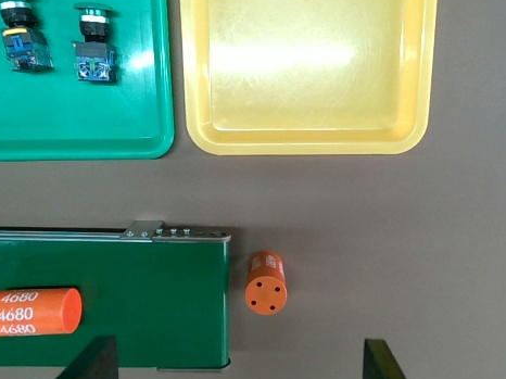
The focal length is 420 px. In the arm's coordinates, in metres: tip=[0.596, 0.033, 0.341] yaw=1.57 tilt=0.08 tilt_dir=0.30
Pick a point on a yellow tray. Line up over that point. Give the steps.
Yellow tray: at (308, 28)
Where the gripper would land: (253, 192)
Error right in the picture: about 0.065 m
Error up in the picture: about 0.183 m
Picture right, in the arm's axes = (cos(yaw), sin(yaw)) = (cos(1.57), sin(1.57)) = (0.001, 1.000)
Picture up, in the arm's axes = (-sin(yaw), cos(yaw)) = (-1.000, 0.001)
Move = error right * picture right + error up * picture up = 0.065 * (0.001, 1.000) + 0.183 * (-1.000, 0.001) = (-0.183, 0.065) m
Target = tip + move = (0.596, 0.033) + (-0.183, 0.065) = (0.413, 0.098) m
Length of the move = sqrt((-0.183)^2 + 0.065^2) = 0.194 m
Lined up before the move (within 0.02 m)? 0.194 >= 0.02, so no
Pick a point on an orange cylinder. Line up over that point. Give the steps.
Orange cylinder: at (24, 311)
Where the gripper would land: (253, 192)
Error right in the picture: about -0.234 m
Error up in the picture: about -0.100 m
Picture right, in the arm's axes = (cos(yaw), sin(yaw)) = (cos(1.57), sin(1.57)) = (0.001, 1.000)
Picture up, in the arm's axes = (-sin(yaw), cos(yaw)) = (-1.000, 0.001)
Move = error right * picture right + error up * picture up = -0.234 * (0.001, 1.000) + (-0.100) * (-1.000, 0.001) = (0.100, -0.234) m
Target = tip + move = (0.596, 0.033) + (0.100, -0.234) = (0.696, -0.201) m
Length of the move = sqrt(0.100^2 + (-0.234)^2) = 0.254 m
Lined up before the move (within 0.02 m)? 0.254 >= 0.02, so no
